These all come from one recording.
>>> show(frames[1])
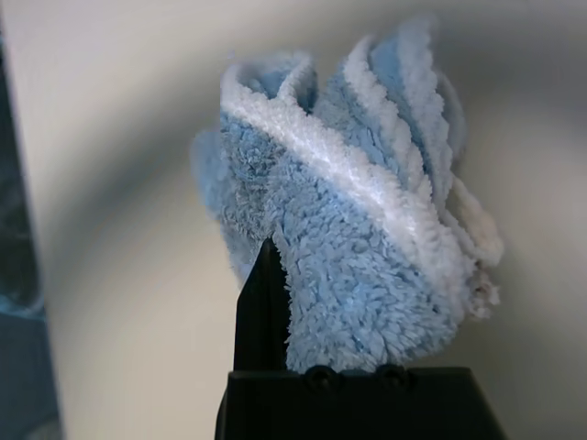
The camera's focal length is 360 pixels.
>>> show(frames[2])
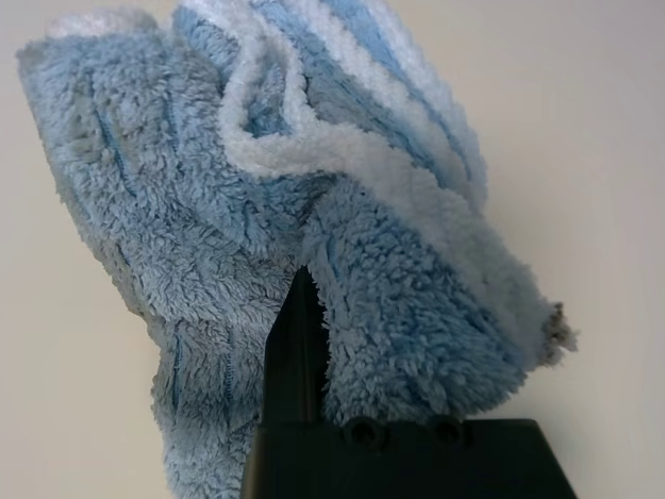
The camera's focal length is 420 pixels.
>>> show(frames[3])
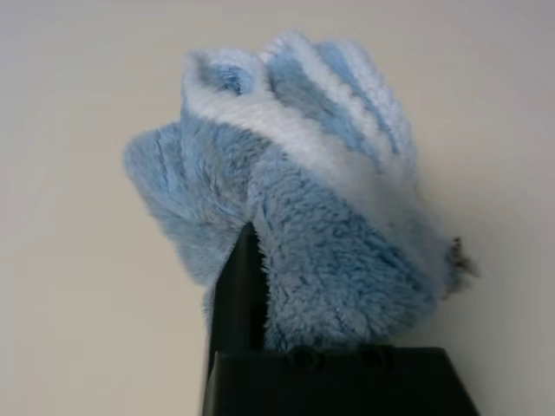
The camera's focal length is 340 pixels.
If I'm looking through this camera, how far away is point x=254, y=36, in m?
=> 0.258
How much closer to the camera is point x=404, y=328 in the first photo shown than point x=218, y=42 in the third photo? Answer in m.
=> 0.171
